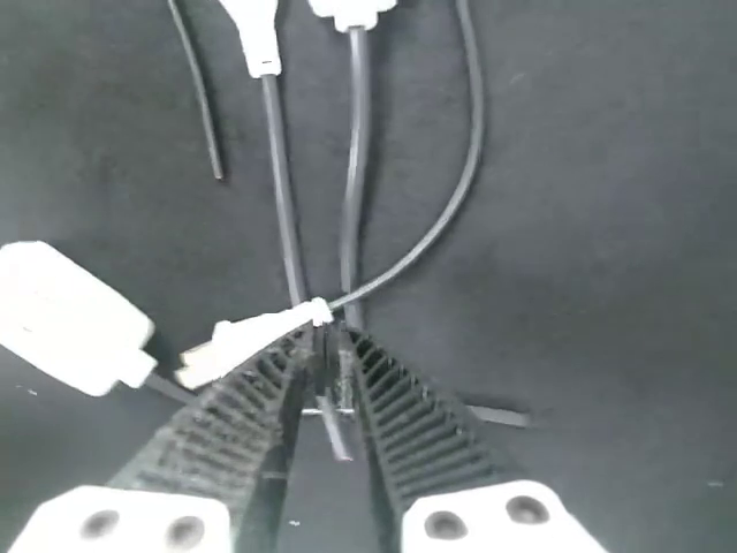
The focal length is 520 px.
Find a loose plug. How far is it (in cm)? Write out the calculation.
Position in the image: (248, 334)
Opposite edges: (174, 372), (322, 298)
Size in pixels = sqrt((322 - 174)^2 + (372 - 298)^2) = 165 px
Actual size ≈ 5.9 cm
Distance = focal length * actual size / size in pixels = 520 * 5.9 / 165 = 18.6 cm
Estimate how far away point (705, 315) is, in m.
0.173
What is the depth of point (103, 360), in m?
0.169
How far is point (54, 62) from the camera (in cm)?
17.7
